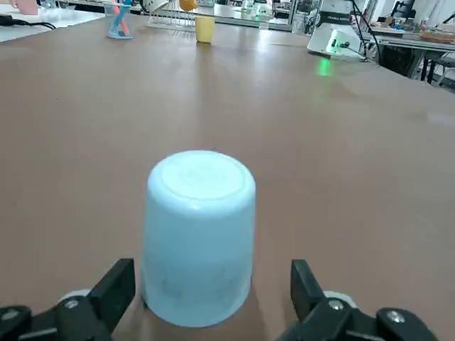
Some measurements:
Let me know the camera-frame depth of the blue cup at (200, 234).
13.0 centimetres

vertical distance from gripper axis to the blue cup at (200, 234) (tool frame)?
up: 2.6 centimetres

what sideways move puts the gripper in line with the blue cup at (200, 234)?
left: 0.5 centimetres

